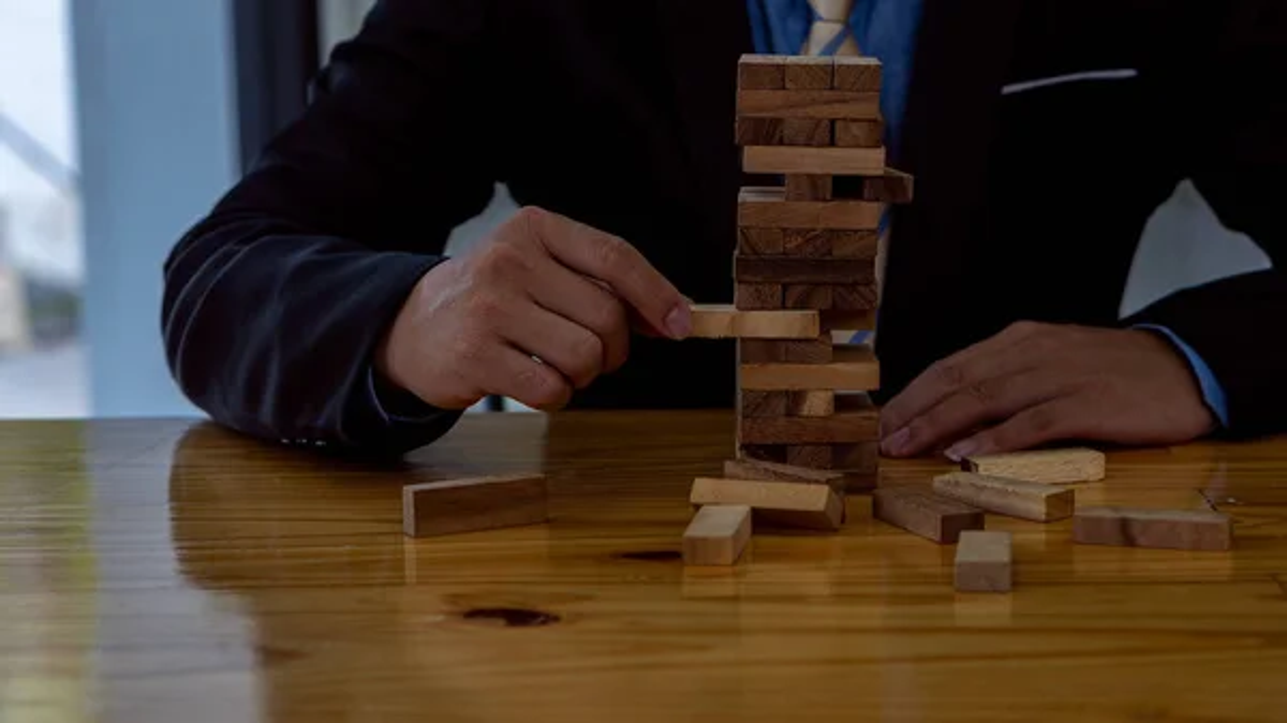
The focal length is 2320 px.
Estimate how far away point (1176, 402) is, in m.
1.350
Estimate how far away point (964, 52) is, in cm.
160.7
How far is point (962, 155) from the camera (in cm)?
162.2
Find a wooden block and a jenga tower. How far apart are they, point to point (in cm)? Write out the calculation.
Wooden block: pixel (1152, 528), depth ≈ 108.9 cm
Jenga tower: pixel (811, 258), depth ≈ 118.0 cm
Gap in the image plane ≈ 20.2 cm
Depth gap = 118.0 - 108.9 = 9.1 cm
Total distance = √(gap in the image plane² + depth gap²) = √(20.2² + 9.1²) = 22.2 cm
